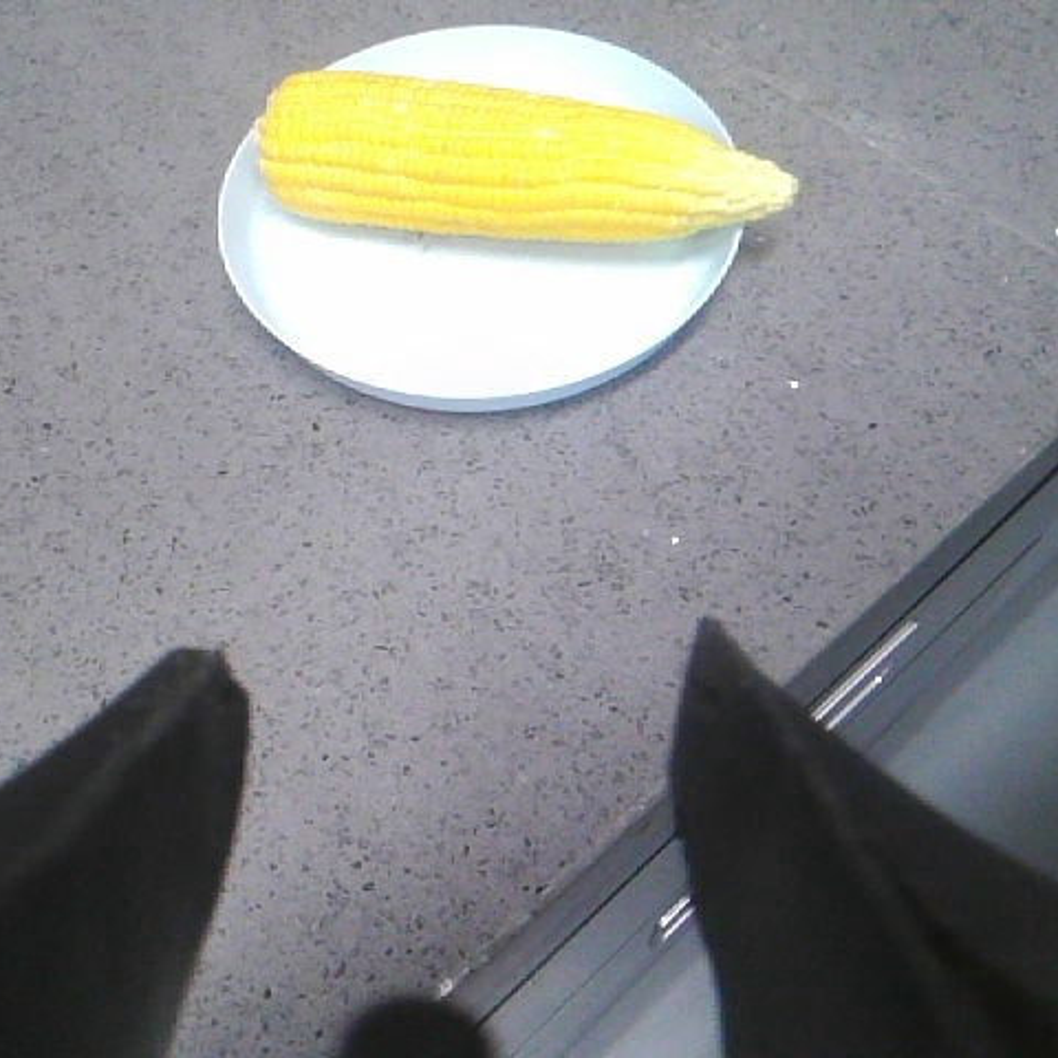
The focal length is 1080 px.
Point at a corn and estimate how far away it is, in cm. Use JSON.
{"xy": [362, 148], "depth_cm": 35.9}
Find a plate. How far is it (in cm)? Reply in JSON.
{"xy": [426, 320], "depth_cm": 36.8}
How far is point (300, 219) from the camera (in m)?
0.396
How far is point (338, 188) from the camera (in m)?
0.368
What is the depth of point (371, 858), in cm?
27.7
